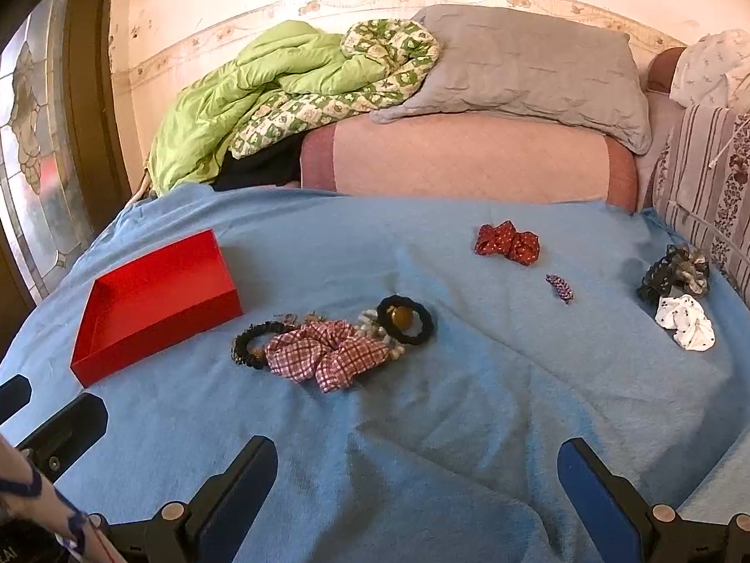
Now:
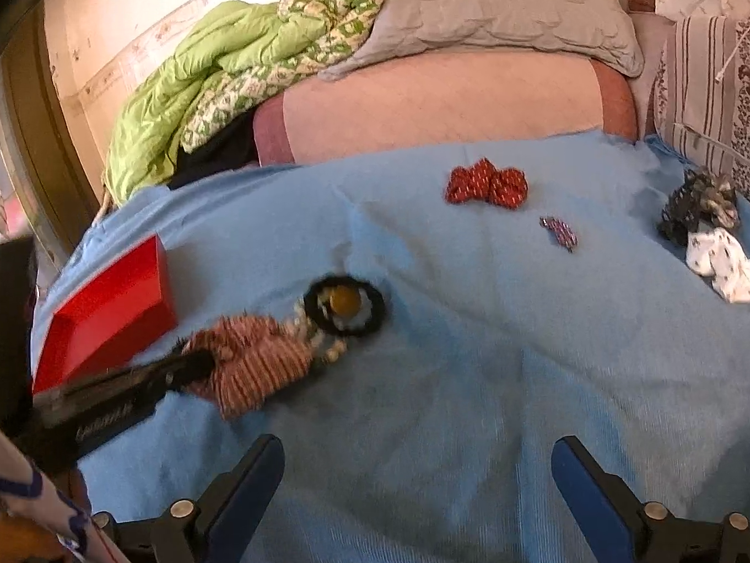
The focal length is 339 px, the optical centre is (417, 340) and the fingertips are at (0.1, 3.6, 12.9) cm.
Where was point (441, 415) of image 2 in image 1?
[474, 402]
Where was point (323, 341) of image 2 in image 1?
[389, 343]
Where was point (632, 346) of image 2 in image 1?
[606, 372]
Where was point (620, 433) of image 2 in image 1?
[594, 424]
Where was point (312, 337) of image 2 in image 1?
[381, 339]
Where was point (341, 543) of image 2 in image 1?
[411, 471]
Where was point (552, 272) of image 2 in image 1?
[553, 317]
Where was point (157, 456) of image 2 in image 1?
[234, 417]
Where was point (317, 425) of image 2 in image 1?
[385, 400]
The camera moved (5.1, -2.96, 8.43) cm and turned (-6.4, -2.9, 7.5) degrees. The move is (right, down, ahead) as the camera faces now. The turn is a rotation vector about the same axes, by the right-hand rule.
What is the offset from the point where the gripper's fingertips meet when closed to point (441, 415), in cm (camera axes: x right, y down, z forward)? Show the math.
Match in image 1: (474, 402)
Lens distortion: small
Without the rotation = (474, 402) rotated by (6.4, 2.9, -7.5) degrees = (496, 355)
Parallax in y = 355 − 415 = -60 px
Pixels from centre = 355 − 340 = 15 px
Depth = (focal length × move down − pixels from centre × move ahead) ÷ parallax = (339 × (-2.96) − 15 × 8.43) ÷ (-60) = (-1003.44 − 126.45) ÷ (-60) = -1129.89 ÷ (-60) = 18.8 cm
Right of the camera = (x − centre x) × depth ÷ focal length = (441 − 417) × 18.8 ÷ 339 = 1.3 cm
Down from the camera = (y − centre y) × depth ÷ focal length = (415 − 340) × 18.8 ÷ 339 = 4.2 cm
From the fingertips = (right, down, depth) − fingertips = (1.3, 4.2, 18.8) − (0.1, 3.6, 12.9) = (1.2, 0.6, 5.9) cm
Between the fingers? no
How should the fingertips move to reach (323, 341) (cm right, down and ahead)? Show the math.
Match in image 1: (389, 343)
Lens distortion: small
Without the rotation = (389, 343) rotated by (6.4, 2.9, -7.5) degrees = (404, 308)
Parallax in x = 404 − 323 = 81 px
Pixels from centre = 404 − 417 = -13 px
Depth = (focal length × move right − pixels from centre × move ahead) ÷ parallax = (339 × 5.1 − (-13) × 8.43) ÷ 81 = (1728.9 − (-109.59)) ÷ 81 = 1838.49 ÷ 81 = 22.7 cm
Right of the camera ≈ -6.5 cm
Down from the camera ≈ 0.1 cm
From the fingertips = (right, down, depth) − fingertips = (-6.5, 0.1, 22.7) − (0.1, 3.6, 12.9) = (-6.6, -3.5, 9.8) cm
Between the fingers? no
